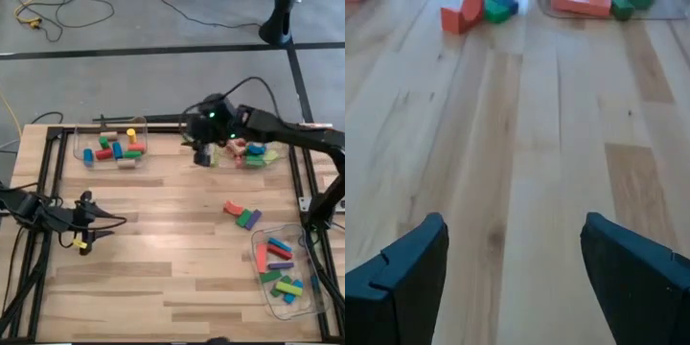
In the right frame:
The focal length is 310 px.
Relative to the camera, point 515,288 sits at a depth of 212 mm.
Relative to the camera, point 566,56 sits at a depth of 408 mm.
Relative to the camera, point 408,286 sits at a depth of 64 mm.
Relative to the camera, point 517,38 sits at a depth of 425 mm.
